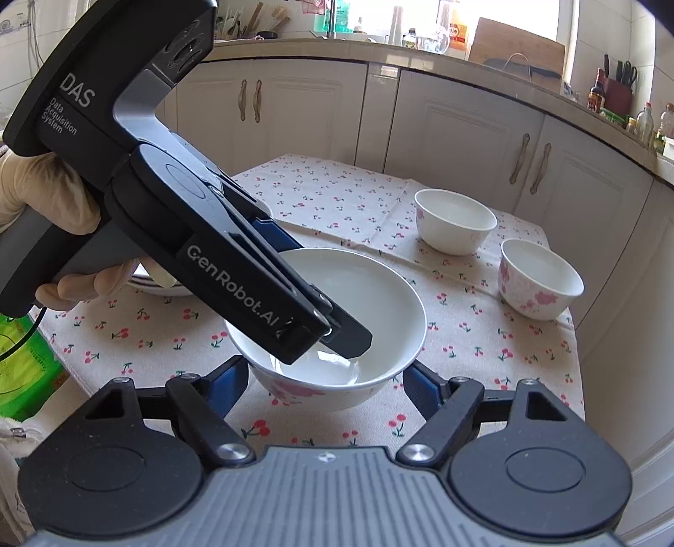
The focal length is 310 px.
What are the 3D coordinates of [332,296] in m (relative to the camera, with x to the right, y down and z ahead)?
(0.003, 0.004, 0.187)

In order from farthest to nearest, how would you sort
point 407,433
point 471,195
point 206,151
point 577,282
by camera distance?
point 206,151
point 471,195
point 577,282
point 407,433

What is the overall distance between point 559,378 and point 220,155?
45.11 inches

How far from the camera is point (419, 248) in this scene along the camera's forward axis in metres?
0.38

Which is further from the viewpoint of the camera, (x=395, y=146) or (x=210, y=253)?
(x=395, y=146)

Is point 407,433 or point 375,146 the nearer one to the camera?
point 407,433

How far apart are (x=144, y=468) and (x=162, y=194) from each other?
0.07m

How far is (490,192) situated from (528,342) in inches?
23.56

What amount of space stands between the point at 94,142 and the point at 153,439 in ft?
0.29

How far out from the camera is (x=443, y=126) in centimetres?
67.7

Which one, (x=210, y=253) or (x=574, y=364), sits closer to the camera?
(x=210, y=253)

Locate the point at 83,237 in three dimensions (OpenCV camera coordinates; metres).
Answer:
(-0.097, -0.021, 0.097)

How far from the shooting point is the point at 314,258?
7.34 inches

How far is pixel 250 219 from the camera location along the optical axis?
19.0 cm

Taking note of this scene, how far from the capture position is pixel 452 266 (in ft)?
1.16

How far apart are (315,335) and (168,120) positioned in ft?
4.32

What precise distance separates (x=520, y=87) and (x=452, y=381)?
0.74 meters

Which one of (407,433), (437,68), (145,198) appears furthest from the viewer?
(437,68)

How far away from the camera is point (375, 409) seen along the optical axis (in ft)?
0.66

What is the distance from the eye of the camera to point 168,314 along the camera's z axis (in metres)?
0.26

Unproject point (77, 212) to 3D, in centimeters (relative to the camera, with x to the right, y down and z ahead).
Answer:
(-8.9, -2.7, 8.4)

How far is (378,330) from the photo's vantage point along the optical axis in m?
0.17

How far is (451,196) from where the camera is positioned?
1.321 feet
